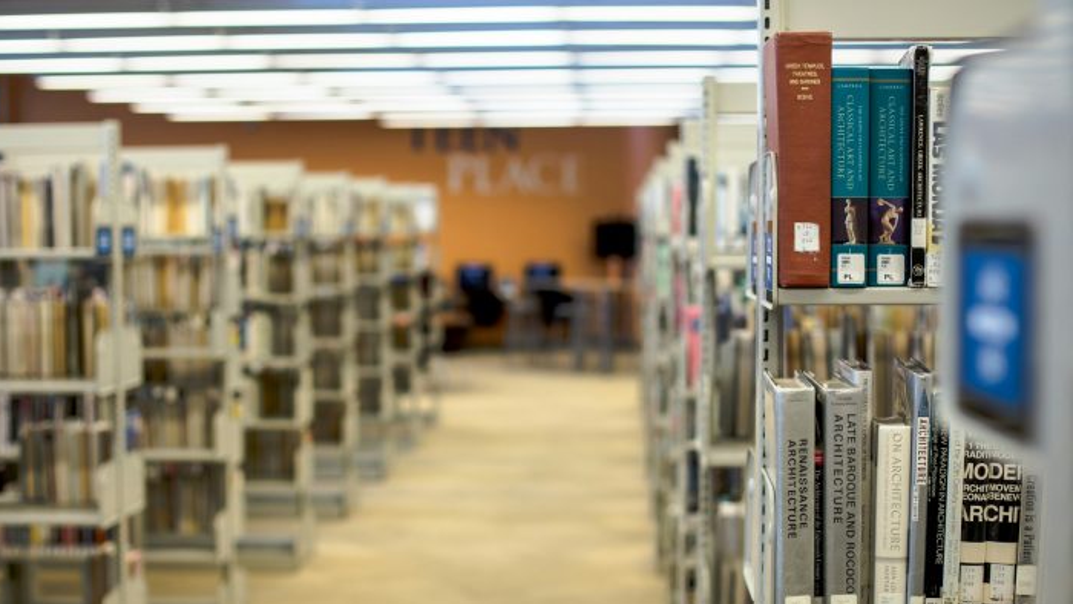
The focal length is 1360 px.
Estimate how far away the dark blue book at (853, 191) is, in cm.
215.2
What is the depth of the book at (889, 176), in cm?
215.6
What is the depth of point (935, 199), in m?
2.154
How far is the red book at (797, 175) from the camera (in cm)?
213.5
